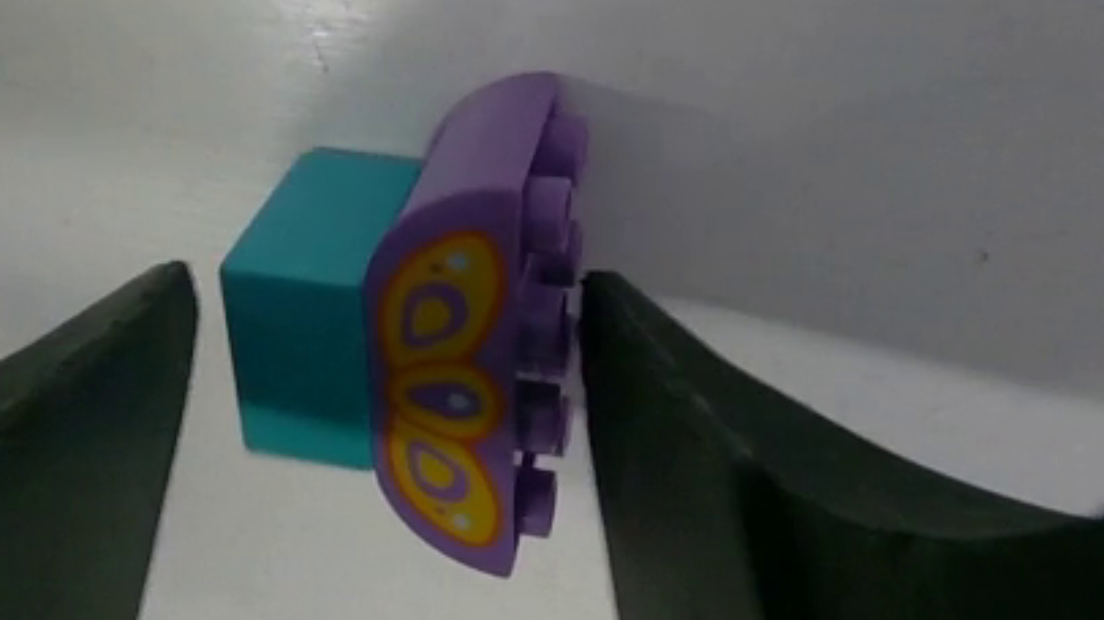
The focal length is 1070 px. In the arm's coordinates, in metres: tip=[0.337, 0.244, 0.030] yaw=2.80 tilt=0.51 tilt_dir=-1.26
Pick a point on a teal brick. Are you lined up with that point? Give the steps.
Teal brick: at (295, 267)
Spot straight below the gripper: (383, 292)
Gap right in the image ≈ -0.005 m
Gap up in the image ≈ 0.014 m
Image right, in the arm's axes = (cos(yaw), sin(yaw)) = (cos(2.80), sin(2.80)) = (-0.942, 0.335)
Image up, in the arm's axes = (-sin(yaw), cos(yaw)) = (-0.335, -0.942)
Move = gap right × image right + gap up × image up = -0.005 × (-0.942, 0.335) + 0.014 × (-0.335, -0.942) = (0.000, -0.015) m
Target = tip + move = (0.337, 0.244) + (0.000, -0.015) = (0.337, 0.229) m
Distance to move = √(0.000² + (-0.015)²) = 0.015 m
Lined up (within 0.02 m)? 0.015 < 0.02, so yes
